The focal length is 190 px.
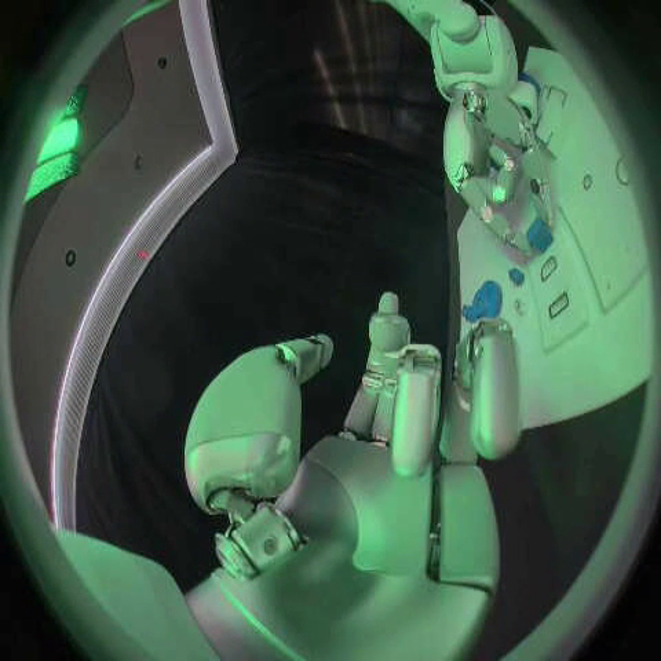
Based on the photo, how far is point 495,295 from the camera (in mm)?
191
